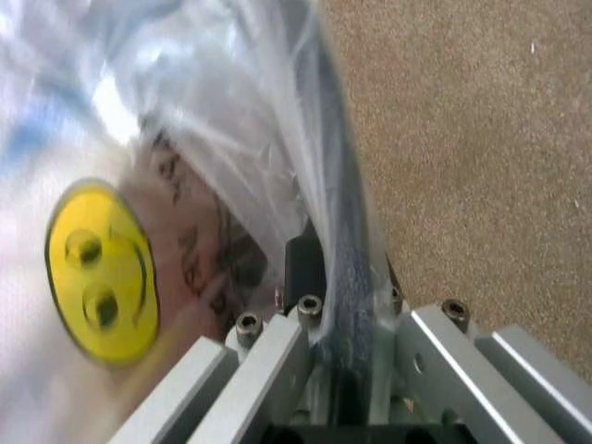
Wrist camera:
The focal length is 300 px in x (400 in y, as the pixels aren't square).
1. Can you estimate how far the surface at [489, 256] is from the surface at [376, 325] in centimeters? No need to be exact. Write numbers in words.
Twenty-nine centimetres
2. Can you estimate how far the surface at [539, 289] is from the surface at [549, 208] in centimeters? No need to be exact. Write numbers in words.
Six centimetres
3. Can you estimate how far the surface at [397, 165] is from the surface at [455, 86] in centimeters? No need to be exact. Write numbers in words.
Nine centimetres
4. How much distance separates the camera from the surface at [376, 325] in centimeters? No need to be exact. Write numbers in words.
Nine centimetres
